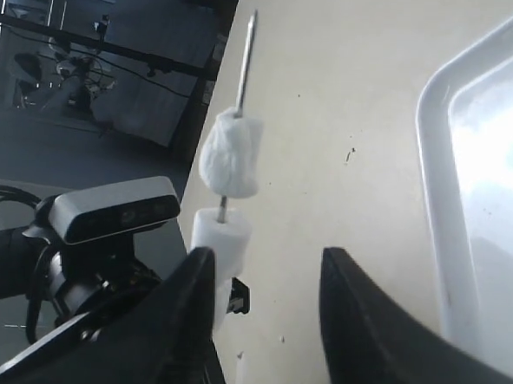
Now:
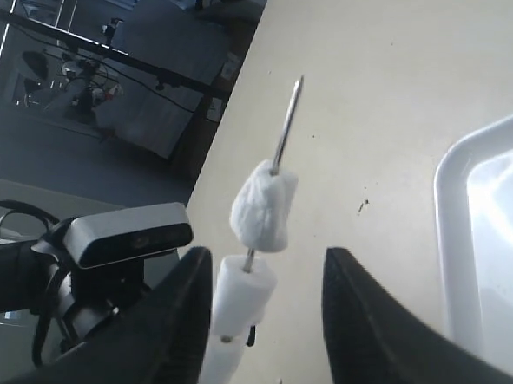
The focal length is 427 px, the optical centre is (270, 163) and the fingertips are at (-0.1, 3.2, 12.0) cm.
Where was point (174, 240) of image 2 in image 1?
[162, 213]
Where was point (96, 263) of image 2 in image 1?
[83, 238]
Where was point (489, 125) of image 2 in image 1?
[466, 48]
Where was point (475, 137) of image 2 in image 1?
[453, 63]
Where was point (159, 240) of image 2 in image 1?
[145, 214]
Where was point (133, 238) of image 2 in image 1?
[118, 213]
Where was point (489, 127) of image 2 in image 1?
[467, 50]
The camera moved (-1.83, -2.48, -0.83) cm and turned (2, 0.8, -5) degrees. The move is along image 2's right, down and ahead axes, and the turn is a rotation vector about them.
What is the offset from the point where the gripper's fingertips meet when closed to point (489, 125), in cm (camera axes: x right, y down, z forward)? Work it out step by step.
Same point in image 1: (466, 48)
Lens distortion: small
With the camera's turn undone = (466, 48) rotated by (-2, -0.8, 5) degrees = (466, 81)
Disparity in y = 81 - 125 = -44 px
Pixels from centre = 81 - 163 = -82 px
Depth = (focal length * move down - pixels from centre * move ahead) / disparity = (427 * (-2.48) - (-82) * (-0.83)) / (-44) = (-1058.96 - 68.06) / (-44) = -1127.02 / (-44) = 25.6 cm
Right of the camera: about 12.9 cm
Down from the camera: about -2.3 cm
From the fingertips = (right, down, depth) - fingertips = (12.9, -2.3, 25.6) - (-0.1, 3.2, 12.0) = (13.0, -5.5, 13.6) cm
Between the fingers? no
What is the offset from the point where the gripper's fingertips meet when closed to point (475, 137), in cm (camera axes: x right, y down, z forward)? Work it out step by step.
Same point in image 1: (453, 63)
Lens distortion: small
With the camera's turn undone = (453, 63) rotated by (-2, -0.8, 5) degrees = (452, 95)
Disparity in y = 95 - 137 = -42 px
Pixels from centre = 95 - 163 = -68 px
Depth = (focal length * move down - pixels from centre * move ahead) / disparity = (427 * (-2.48) - (-68) * (-0.83)) / (-42) = (-1058.96 - 56.44) / (-42) = -1115.4 / (-42) = 26.6 cm
Right of the camera = (x - centre x) * depth / focal length = (475 - 270) * 26.6 / 427 = 12.8 cm
Down from the camera = (y - centre y) * depth / focal length = (137 - 163) * 26.6 / 427 = -1.6 cm
From the fingertips = (right, down, depth) - fingertips = (12.8, -1.6, 26.6) - (-0.1, 3.2, 12.0) = (12.9, -4.8, 14.6) cm
Between the fingers? no
